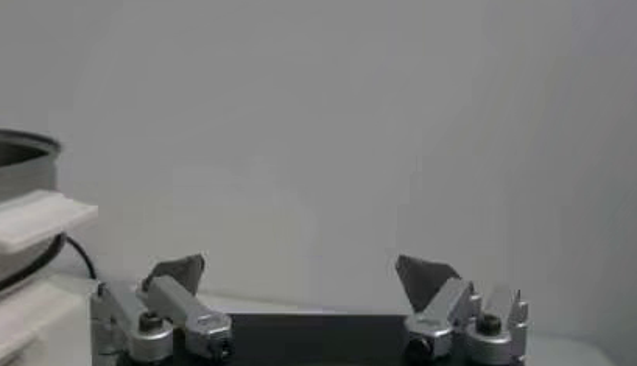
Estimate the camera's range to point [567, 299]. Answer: 61.9 cm
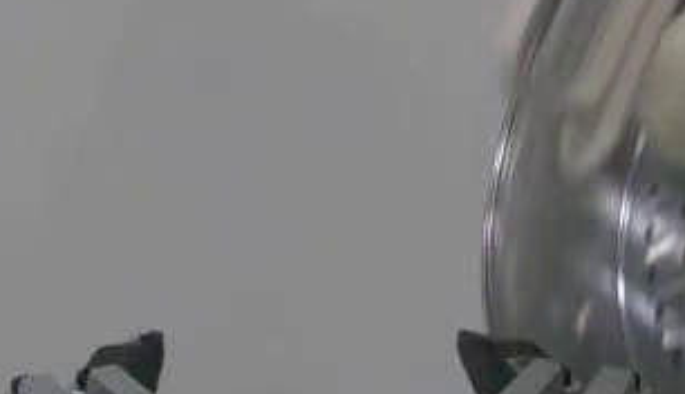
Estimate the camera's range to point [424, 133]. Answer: 59.8 cm
